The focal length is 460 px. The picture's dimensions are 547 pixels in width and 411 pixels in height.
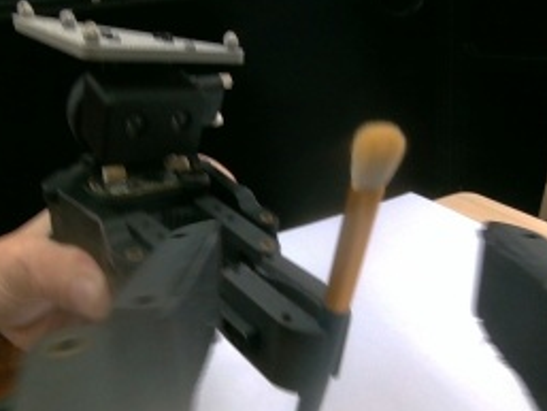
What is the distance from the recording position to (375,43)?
1.367 meters

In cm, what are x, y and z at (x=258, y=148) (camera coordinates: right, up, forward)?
(-3.7, 15.4, 126.1)

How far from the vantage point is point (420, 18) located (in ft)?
4.666

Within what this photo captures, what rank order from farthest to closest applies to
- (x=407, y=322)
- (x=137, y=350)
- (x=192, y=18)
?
1. (x=192, y=18)
2. (x=407, y=322)
3. (x=137, y=350)

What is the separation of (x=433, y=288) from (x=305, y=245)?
0.555ft

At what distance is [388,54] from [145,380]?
145.6cm

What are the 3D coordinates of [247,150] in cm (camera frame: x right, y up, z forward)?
(-6.5, 14.7, 125.1)

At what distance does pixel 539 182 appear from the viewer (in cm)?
126.4

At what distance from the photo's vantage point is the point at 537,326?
0.075 meters

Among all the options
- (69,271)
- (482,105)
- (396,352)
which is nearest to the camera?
(69,271)

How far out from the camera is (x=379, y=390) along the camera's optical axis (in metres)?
0.330

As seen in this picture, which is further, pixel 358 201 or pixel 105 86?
pixel 105 86

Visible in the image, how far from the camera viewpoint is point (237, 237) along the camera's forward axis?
0.563 ft

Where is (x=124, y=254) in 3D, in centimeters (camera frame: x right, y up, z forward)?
(-4.7, -1.6, 15.1)

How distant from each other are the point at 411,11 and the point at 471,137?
0.428 meters

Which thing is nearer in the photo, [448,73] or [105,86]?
[105,86]

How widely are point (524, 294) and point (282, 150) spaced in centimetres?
122.9

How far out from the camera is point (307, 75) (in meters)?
1.287

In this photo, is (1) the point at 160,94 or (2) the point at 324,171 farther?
(2) the point at 324,171

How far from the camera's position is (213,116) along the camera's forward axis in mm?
199

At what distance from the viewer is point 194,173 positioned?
0.199 m

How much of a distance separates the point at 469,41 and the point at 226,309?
1475mm

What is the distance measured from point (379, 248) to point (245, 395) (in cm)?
24.7
